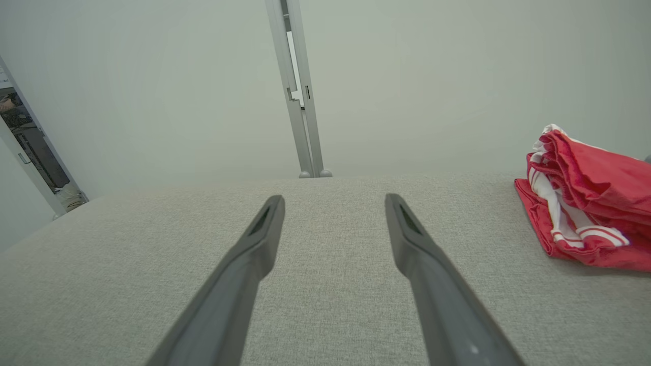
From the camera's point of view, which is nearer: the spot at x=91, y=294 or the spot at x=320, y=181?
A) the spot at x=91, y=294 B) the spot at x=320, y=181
A) the spot at x=91, y=294
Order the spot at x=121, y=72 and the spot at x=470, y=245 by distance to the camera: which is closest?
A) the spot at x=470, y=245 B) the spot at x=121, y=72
A) the spot at x=470, y=245
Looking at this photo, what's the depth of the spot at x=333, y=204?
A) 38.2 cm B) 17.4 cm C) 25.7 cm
A) 38.2 cm
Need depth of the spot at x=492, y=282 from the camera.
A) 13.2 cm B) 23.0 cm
B) 23.0 cm
